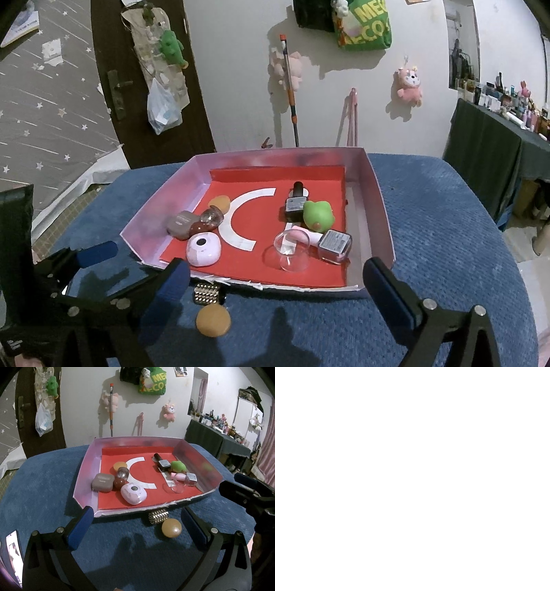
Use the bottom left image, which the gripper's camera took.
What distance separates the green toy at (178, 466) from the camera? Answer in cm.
I'd say 27.2 cm.

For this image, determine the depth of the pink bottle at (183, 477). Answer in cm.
Depth: 26.3 cm.

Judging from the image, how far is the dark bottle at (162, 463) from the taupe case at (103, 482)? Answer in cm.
About 17.4 cm.

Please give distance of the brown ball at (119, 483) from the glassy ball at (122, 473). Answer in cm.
I get 3.0 cm.

